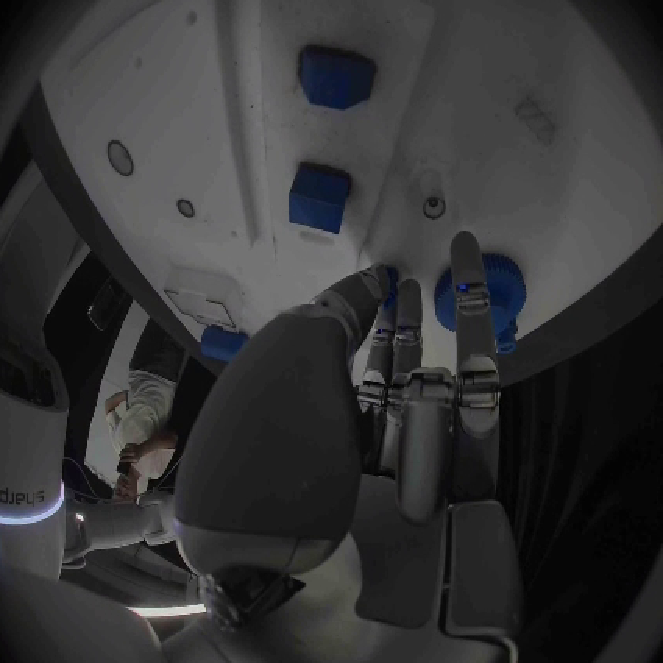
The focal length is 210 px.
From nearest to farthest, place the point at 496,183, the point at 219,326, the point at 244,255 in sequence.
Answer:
the point at 496,183, the point at 244,255, the point at 219,326

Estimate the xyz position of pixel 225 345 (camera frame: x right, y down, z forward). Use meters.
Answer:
(-0.127, 0.012, 0.234)

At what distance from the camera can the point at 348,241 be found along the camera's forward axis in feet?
0.33

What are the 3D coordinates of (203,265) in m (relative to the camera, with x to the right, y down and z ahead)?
(-0.102, -0.043, 0.149)

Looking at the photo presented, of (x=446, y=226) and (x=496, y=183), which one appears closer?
(x=496, y=183)

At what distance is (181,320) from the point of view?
26.0 centimetres

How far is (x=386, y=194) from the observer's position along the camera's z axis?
85mm

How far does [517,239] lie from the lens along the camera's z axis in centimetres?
7.8

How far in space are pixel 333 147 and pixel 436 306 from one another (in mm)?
95

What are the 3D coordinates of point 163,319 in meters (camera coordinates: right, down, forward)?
(-0.285, -0.021, 0.293)

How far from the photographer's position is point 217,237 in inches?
4.59

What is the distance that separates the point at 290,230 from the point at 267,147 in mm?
37

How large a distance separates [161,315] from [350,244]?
336mm

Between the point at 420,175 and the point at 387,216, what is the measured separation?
0.02m

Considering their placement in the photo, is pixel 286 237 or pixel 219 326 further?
pixel 219 326

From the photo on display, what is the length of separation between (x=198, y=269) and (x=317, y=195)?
135mm

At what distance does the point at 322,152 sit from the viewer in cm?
7.0

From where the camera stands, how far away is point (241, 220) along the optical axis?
0.10m

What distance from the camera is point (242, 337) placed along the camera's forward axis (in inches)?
9.51

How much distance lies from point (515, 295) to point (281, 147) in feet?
0.43

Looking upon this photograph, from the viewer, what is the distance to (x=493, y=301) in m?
0.09

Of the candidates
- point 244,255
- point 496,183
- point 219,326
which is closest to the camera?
point 496,183

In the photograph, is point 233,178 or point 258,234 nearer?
point 233,178
